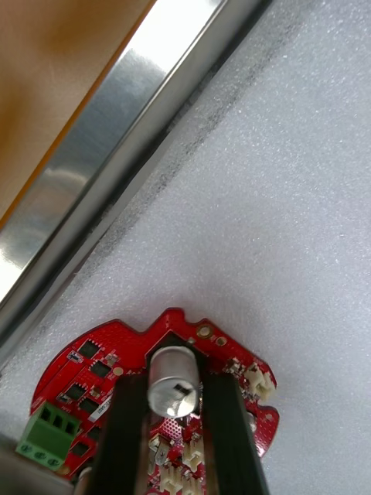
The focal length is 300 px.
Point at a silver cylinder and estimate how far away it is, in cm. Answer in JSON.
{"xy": [172, 380], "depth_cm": 8.9}
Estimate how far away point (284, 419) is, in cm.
13.1
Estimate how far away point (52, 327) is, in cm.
11.7
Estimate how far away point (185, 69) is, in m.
0.07
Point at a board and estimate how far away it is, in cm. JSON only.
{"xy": [89, 364], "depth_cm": 10.8}
